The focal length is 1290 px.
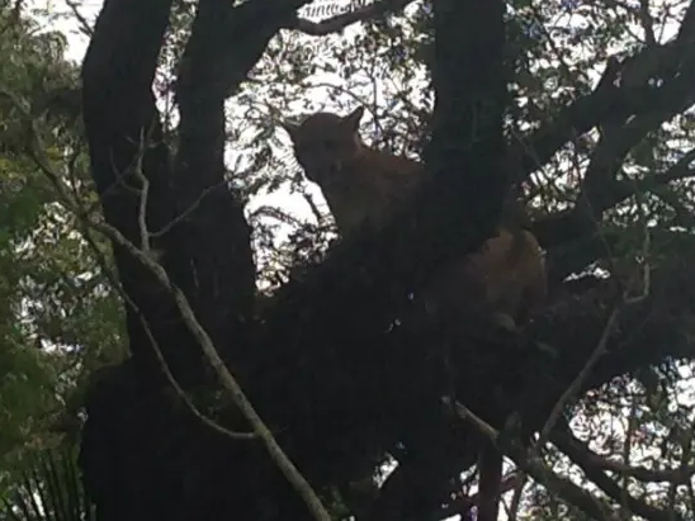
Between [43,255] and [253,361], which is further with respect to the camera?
[43,255]

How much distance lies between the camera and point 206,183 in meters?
4.93

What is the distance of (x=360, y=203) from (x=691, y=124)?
5.34ft

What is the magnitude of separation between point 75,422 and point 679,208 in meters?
2.58

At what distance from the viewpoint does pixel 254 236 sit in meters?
5.40

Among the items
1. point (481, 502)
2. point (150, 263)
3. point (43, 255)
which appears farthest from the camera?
point (43, 255)

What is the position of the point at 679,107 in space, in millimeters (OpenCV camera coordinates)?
(1178, -545, 4573)

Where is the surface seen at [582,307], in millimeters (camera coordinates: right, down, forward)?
(813, 162, 4455)

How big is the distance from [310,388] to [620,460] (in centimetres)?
106

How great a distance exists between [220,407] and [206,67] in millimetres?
1374

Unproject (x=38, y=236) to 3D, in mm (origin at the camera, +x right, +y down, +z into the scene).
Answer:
(-1663, -130, 6905)

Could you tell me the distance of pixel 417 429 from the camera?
4446mm

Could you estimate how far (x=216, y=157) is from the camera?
5011mm

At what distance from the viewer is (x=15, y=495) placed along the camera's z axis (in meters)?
4.88

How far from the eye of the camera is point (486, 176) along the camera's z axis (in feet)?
13.4

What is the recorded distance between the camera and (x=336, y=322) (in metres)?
4.31

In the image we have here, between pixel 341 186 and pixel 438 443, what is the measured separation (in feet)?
6.00

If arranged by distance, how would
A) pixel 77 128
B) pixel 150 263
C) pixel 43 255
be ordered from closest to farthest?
pixel 150 263 → pixel 77 128 → pixel 43 255

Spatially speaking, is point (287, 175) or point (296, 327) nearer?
point (296, 327)

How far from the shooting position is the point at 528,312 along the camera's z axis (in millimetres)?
4739

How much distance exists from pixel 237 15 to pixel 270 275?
108 cm

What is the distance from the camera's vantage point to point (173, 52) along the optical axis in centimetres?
650

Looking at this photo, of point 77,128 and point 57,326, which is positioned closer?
point 77,128
